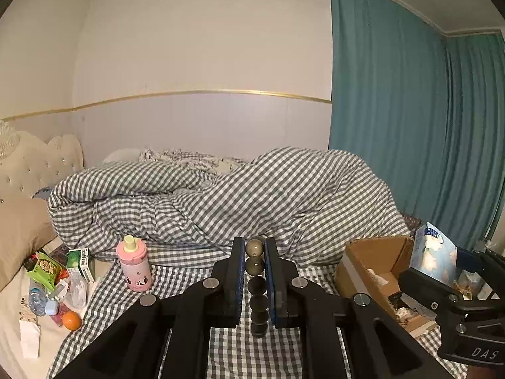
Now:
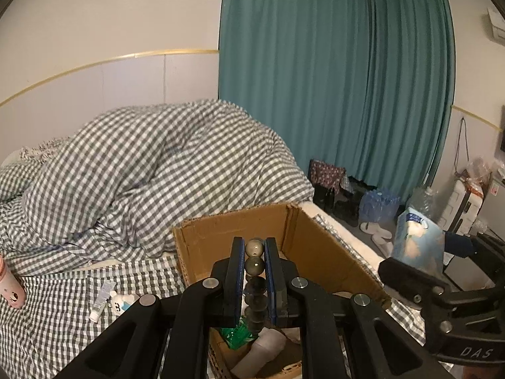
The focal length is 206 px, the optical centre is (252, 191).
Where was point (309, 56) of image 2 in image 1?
[401, 111]
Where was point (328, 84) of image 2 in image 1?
[415, 138]
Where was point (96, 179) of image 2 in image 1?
[280, 200]
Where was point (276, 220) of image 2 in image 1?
[397, 247]
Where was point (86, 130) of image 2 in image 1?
[273, 159]
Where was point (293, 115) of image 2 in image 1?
[385, 165]
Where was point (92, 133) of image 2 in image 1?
[279, 164]
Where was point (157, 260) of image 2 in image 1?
[307, 269]
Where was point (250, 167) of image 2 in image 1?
[378, 210]
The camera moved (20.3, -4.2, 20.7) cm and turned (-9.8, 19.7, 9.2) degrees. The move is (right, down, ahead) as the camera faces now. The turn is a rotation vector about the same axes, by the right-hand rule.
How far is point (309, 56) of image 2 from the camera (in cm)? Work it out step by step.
Match in image 1: (401, 111)
Lens distortion: too large to triangulate
Estimated depth ≈ 132.6 cm
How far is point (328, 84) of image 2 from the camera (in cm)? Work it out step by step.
Match in image 1: (415, 138)
Lens distortion: too large to triangulate
Estimated depth ≈ 152.6 cm
